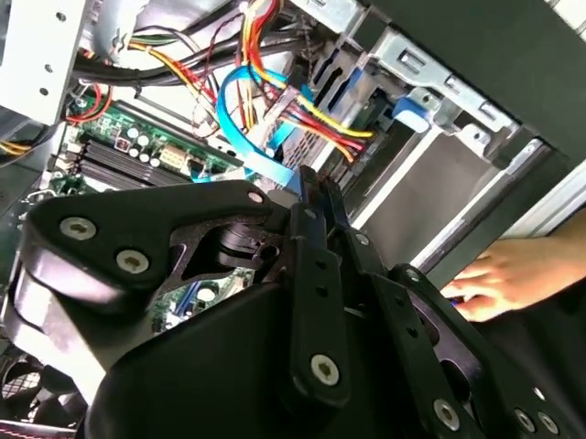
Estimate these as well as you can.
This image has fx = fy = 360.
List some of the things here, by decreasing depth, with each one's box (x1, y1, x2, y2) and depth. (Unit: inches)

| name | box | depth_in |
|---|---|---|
| black cooling fan | [0, 352, 87, 427] | 12.5 |
| green motherboard | [81, 102, 240, 174] | 11.9 |
| black cable | [135, 0, 240, 36] | 10.8 |
| multicolored power cable | [129, 43, 217, 119] | 9.3 |
| black cable | [73, 31, 304, 87] | 9.1 |
| multicolored power cable | [243, 0, 373, 162] | 6.5 |

